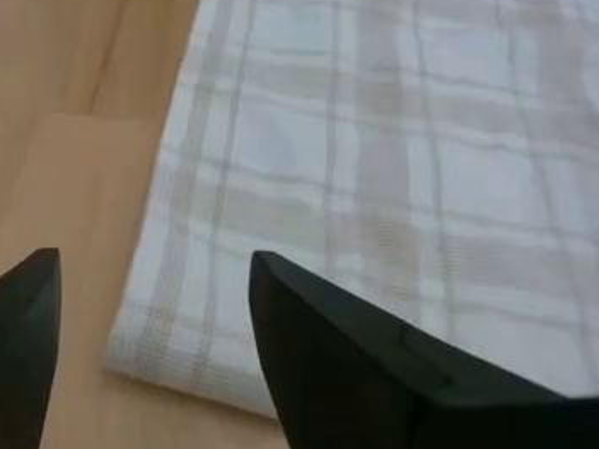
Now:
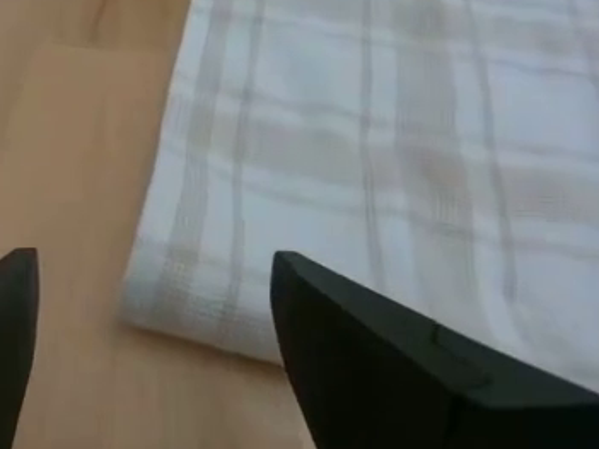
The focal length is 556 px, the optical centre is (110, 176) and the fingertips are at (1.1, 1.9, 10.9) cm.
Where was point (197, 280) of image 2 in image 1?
[175, 335]
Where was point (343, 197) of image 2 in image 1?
[307, 260]
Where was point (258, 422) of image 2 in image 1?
out of view
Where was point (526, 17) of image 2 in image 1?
[475, 97]
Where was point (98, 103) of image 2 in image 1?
[93, 169]
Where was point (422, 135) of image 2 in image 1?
[379, 205]
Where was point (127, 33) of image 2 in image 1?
[121, 104]
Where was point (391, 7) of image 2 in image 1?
[355, 85]
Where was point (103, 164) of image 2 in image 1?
[96, 227]
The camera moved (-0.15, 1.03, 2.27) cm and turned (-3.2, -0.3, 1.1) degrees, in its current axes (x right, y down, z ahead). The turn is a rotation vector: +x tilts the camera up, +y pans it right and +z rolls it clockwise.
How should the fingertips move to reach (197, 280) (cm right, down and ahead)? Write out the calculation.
Match in image 1: (175, 335)
Lens distortion: small
Corrected for the turn = (175, 335) rotated by (3.2, 0.3, -1.1) degrees = (180, 301)
Shift in y = 301 − 280 = 21 px
Pixels from centre = 301 − 176 = 125 px
Depth = (focal length × move down − pixels from centre × move ahead) ÷ shift = (556 × 1.03 − 125 × 2.27) ÷ 21 = (572.68 − 283.75) ÷ 21 = 288.93 ÷ 21 = 13.8 cm
Right of the camera = (x − centre x) × depth ÷ focal length = (197 − 110) × 13.8 ÷ 556 = 2.2 cm
Down from the camera = (y − centre y) × depth ÷ focal length = (280 − 176) × 13.8 ÷ 556 = 2.6 cm
Offset = (right, down, depth) − fingertips = (2.2, 2.6, 13.8) − (1.1, 1.9, 10.9) = (1.1, 0.7, 2.9) cm
Would the fingertips close on that exact spot? no
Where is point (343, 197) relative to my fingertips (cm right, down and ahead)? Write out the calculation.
Match in image 1: (307, 260)
Lens distortion: small
Corrected for the turn = (307, 260) rotated by (3.2, 0.3, -1.1) degrees = (310, 225)
Shift in x = 310 − 343 = -33 px
Pixels from centre = 310 − 110 = 200 px
Depth = (focal length × move right − pixels from centre × move ahead) ÷ shift = (556 × (-0.15) − 200 × 2.27) ÷ (-33) = (-83.4 − 454) ÷ (-33) = -537.4 ÷ (-33) = 16.3 cm
Right of the camera = (x − centre x) × depth ÷ focal length = (343 − 110) × 16.3 ÷ 556 = 6.8 cm
Down from the camera = (y − centre y) × depth ÷ focal length = (197 − 176) × 16.3 ÷ 556 = 0.6 cm
Offset = (right, down, depth) − fingertips = (6.8, 0.6, 16.3) − (1.1, 1.9, 10.9) = (5.7, -1.3, 5.4) cm
Would the fingertips close on that exact spot? no
